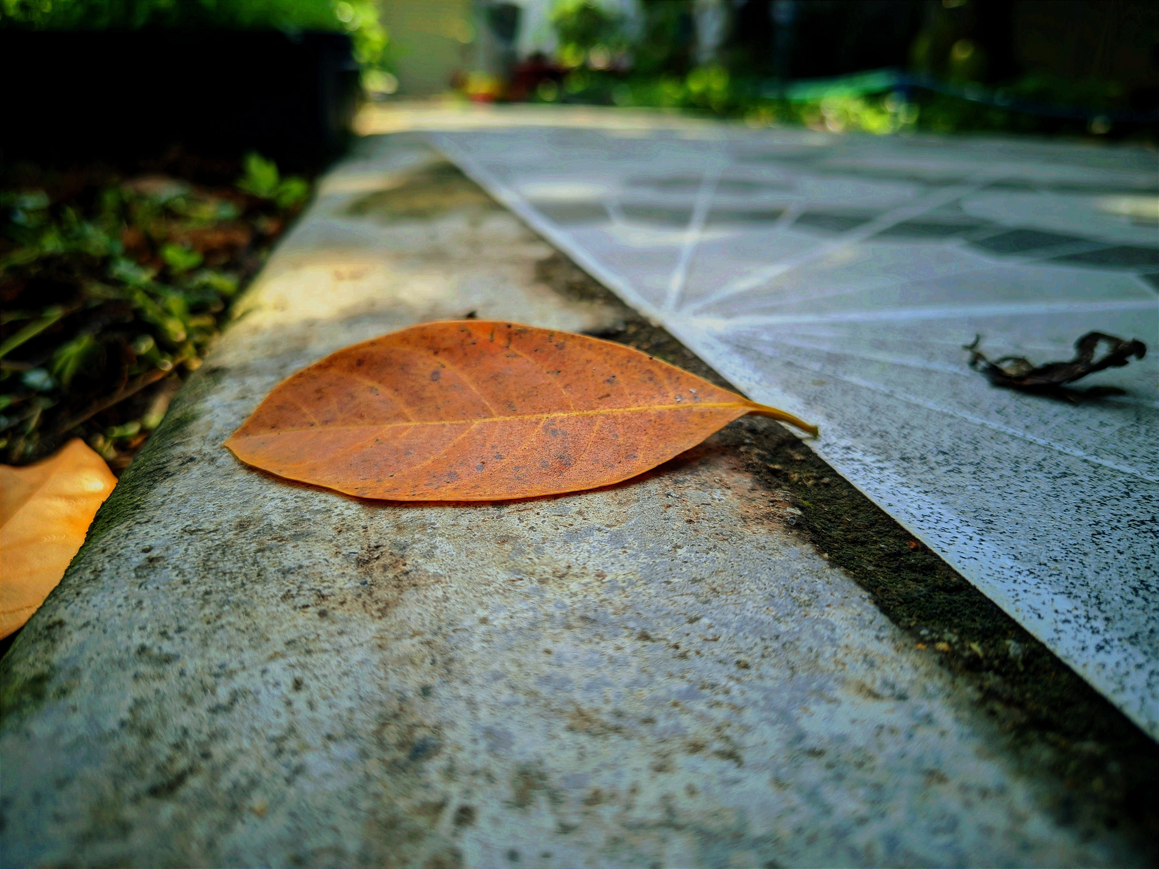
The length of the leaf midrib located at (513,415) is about 11 centimetres.
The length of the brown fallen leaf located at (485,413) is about 13 centimetres.
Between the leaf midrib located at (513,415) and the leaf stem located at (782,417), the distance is 6 centimetres.
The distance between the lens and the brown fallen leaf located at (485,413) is 18 centimetres.
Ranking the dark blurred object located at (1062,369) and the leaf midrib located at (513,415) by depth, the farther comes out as the dark blurred object.
